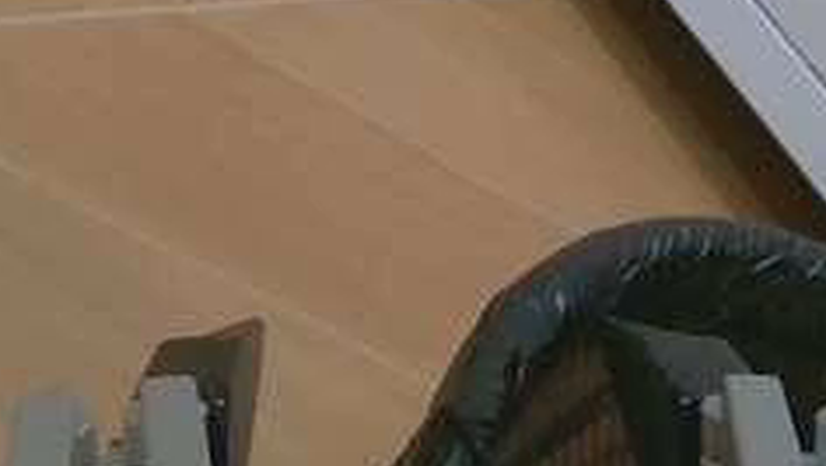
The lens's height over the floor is 400 mm.
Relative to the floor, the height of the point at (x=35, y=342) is 0 mm.
